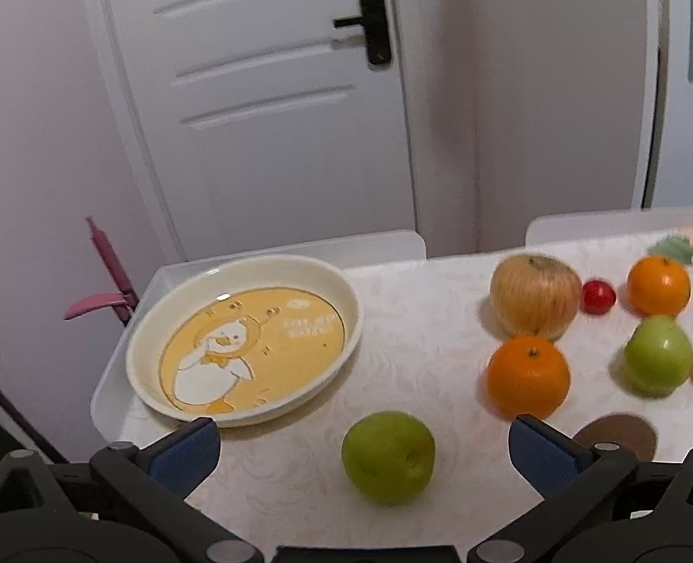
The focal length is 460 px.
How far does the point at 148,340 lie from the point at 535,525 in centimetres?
37.1

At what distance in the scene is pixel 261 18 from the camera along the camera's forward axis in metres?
1.044

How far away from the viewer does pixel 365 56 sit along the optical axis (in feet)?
3.642

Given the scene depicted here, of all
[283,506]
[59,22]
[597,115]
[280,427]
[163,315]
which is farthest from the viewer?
[59,22]

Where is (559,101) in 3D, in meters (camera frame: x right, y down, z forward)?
(0.341, -0.300, 0.649)

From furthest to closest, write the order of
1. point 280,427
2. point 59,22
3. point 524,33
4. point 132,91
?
point 132,91
point 59,22
point 524,33
point 280,427

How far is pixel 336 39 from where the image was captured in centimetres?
108.4

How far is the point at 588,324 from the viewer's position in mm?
347

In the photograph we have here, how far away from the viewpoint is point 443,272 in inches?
17.03

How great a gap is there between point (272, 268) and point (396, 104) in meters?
0.907

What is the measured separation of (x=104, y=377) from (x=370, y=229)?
113.9cm

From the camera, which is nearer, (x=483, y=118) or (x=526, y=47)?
(x=526, y=47)

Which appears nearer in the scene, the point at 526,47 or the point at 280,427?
the point at 280,427

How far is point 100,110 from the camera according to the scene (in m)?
1.077

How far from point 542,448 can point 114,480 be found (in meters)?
0.105

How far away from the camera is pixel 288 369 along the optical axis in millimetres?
350

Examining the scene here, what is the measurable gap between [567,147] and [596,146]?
101mm

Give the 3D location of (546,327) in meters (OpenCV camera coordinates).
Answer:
(0.148, 0.033, 0.316)

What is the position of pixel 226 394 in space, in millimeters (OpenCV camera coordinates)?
(-93, 85, 336)

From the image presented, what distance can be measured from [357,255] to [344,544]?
0.276m

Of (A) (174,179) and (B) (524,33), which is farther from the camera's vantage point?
(A) (174,179)

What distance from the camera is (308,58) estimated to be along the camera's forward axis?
111.1 centimetres

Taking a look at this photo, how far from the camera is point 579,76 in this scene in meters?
0.561
